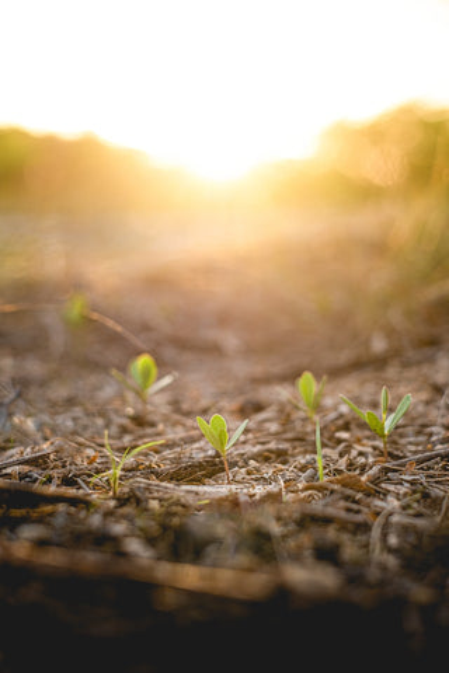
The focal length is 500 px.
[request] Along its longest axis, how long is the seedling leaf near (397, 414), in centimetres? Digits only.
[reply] 1.9
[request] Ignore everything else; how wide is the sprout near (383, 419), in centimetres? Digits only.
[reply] 3.0
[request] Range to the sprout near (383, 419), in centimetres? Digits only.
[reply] 21.4
